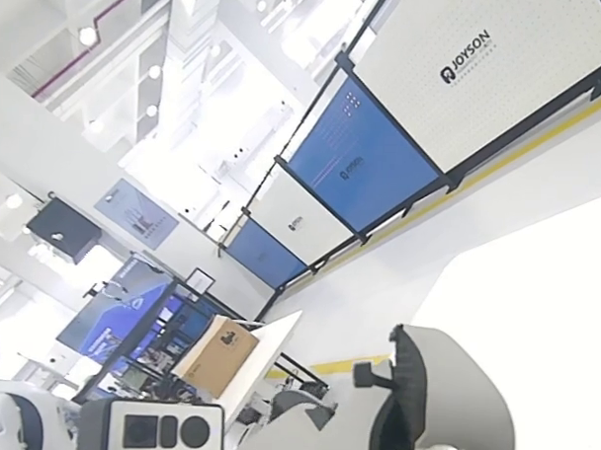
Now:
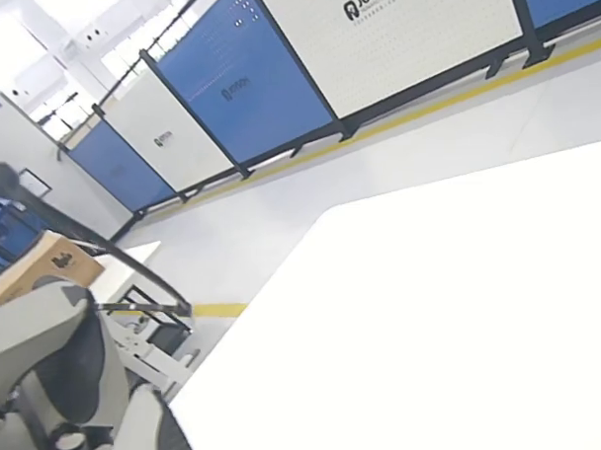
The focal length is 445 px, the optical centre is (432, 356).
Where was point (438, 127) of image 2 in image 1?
[540, 161]
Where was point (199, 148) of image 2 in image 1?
[324, 225]
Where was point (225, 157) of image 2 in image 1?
[346, 228]
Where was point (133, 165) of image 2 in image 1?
[274, 249]
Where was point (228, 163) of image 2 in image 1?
[349, 233]
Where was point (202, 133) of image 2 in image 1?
[326, 212]
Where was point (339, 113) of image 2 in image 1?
[444, 168]
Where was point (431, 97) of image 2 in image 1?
[529, 134]
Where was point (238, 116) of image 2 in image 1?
[355, 191]
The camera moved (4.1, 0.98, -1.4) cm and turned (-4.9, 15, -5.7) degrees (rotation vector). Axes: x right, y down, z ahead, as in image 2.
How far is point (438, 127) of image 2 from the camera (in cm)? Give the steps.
Same point in image 1: (540, 161)
Lens distortion: small
Corrected for the turn = (540, 161) rotated by (4.9, -15, 5.7) degrees = (444, 128)
Disparity in x = 444 - 438 = 6 px, too small to triangulate
Estimated depth ≈ 227.4 cm
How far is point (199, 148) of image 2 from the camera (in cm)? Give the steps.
Same point in image 1: (324, 225)
Lens distortion: small
Corrected for the turn = (324, 225) rotated by (4.9, -15, 5.7) degrees = (201, 148)
Disparity in x = 201 - 199 = 2 px, too small to triangulate
Estimated depth ≈ 359.3 cm
